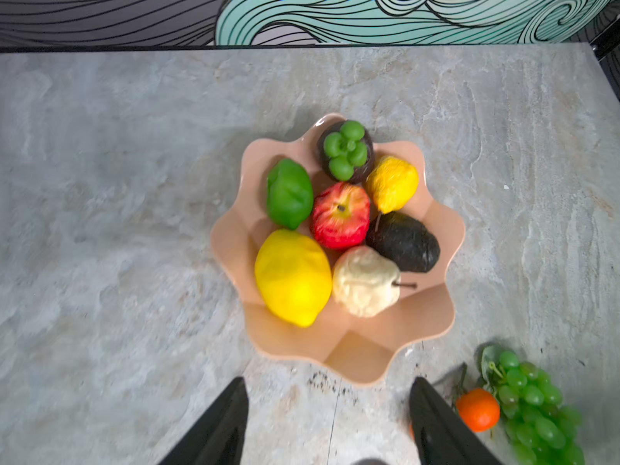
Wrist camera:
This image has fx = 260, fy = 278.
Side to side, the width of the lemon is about 7.4 cm.
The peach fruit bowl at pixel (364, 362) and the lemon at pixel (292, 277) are 9.9 cm apart.
